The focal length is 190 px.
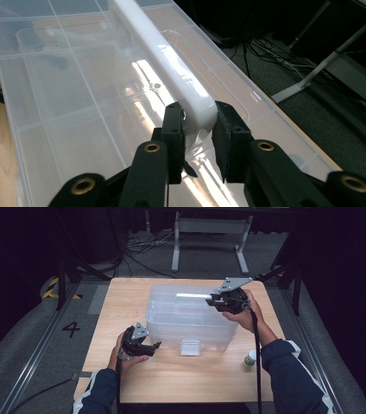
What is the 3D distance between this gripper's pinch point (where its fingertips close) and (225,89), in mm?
320

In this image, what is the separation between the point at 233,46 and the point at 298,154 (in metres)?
1.449

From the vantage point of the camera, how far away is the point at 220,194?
27.8 cm

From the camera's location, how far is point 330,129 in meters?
1.353

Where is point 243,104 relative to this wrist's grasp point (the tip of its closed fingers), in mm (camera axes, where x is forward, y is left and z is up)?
(290, -123, 4)

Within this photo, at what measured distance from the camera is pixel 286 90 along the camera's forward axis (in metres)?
1.446

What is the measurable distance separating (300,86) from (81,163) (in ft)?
5.426

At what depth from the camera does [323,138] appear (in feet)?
4.244

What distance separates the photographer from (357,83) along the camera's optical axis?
4.084ft

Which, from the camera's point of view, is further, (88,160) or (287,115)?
(287,115)

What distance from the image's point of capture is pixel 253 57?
1.642 metres

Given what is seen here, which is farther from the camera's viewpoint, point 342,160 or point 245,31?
point 245,31

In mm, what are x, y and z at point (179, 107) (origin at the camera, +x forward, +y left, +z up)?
(102, 2, -2)

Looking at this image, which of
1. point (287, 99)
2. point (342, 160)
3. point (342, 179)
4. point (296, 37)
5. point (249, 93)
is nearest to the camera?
point (342, 179)

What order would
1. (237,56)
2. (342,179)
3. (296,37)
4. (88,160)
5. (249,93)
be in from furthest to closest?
(296,37) > (237,56) > (249,93) > (88,160) > (342,179)

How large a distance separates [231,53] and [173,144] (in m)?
1.661

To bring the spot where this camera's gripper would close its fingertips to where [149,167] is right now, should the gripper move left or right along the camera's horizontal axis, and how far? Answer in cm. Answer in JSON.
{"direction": "left", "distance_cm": 1.9}

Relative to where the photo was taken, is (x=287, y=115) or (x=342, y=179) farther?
(x=287, y=115)

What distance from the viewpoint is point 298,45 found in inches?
70.18

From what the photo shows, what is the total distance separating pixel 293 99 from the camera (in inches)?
57.22

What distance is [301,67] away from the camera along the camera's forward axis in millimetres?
1707

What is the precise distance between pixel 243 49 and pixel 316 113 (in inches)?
30.52

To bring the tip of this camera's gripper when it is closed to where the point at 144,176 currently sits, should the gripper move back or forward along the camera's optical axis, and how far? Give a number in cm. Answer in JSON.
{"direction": "back", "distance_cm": 5.7}

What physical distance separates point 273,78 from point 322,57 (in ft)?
1.953

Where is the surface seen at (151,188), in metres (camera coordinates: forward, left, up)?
(0.051, 0.009, -0.023)

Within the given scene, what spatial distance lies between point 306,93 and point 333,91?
31.0 cm

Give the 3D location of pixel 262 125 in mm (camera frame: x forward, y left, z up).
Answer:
(382, -164, -45)
